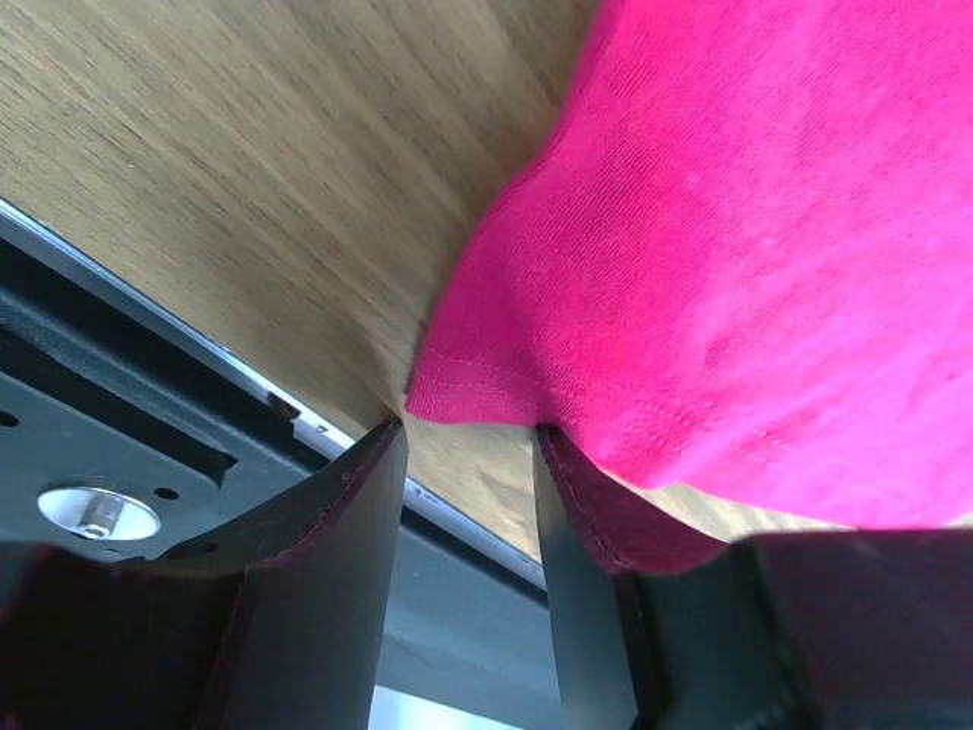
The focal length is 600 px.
Compared with the fingertips, the cloth at 718,285 sits off to the side by 4.8 centimetres to the right.
